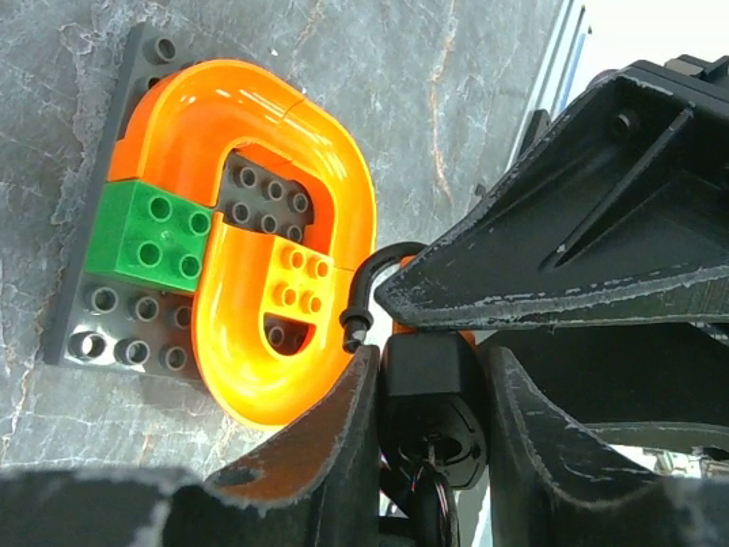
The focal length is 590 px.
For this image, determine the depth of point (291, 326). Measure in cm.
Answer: 27.5 centimeters.
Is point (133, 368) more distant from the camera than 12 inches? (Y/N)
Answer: N.
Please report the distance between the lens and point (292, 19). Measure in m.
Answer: 0.298 meters.
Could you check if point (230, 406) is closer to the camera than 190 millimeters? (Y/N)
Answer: N.
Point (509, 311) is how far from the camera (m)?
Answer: 0.116 meters.
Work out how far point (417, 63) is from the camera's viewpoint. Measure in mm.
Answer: 386 millimeters.
